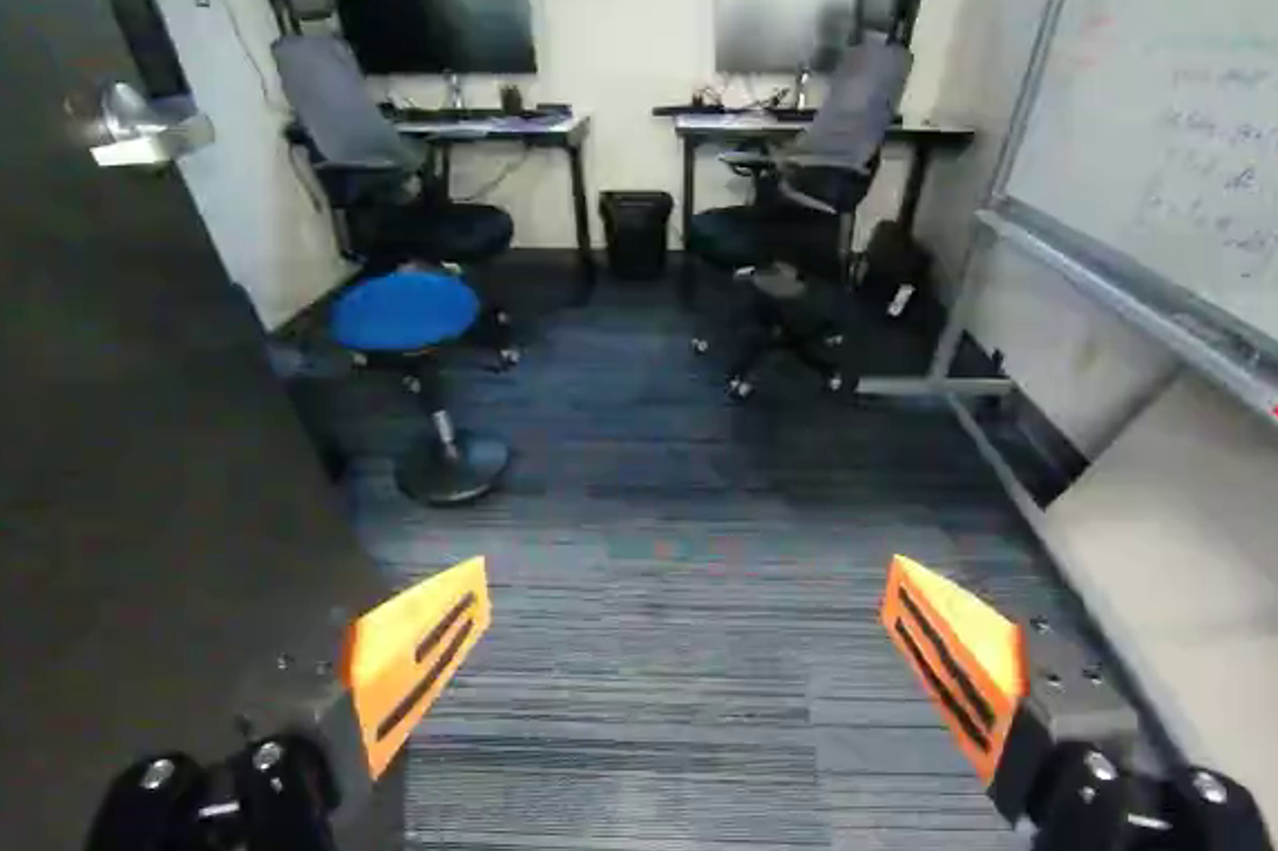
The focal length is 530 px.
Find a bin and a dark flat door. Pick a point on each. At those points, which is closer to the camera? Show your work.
Bin: pixel (635, 235), depth ≈ 271.2 cm
Dark flat door: pixel (119, 476), depth ≈ 44.1 cm
Depths: 44.1 < 271.2
Closer: dark flat door
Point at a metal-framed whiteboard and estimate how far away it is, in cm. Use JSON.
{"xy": [1236, 139], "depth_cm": 81.8}
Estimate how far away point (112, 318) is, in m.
0.453
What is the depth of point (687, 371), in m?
2.103
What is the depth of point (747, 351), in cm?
223.2
